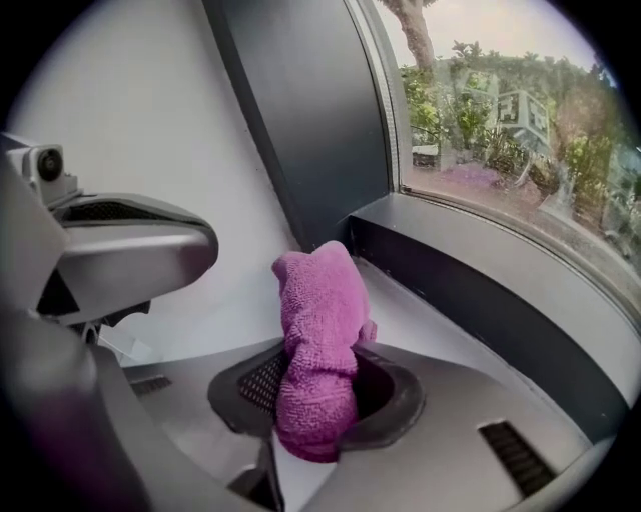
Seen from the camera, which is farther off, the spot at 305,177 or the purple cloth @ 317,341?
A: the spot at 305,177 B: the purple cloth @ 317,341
A
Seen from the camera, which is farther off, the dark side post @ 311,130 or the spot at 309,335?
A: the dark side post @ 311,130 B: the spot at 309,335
A
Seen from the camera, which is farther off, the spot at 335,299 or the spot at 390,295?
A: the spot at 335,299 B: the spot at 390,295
B
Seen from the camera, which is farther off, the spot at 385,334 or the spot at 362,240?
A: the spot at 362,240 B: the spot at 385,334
A
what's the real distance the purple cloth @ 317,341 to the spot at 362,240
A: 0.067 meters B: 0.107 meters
B
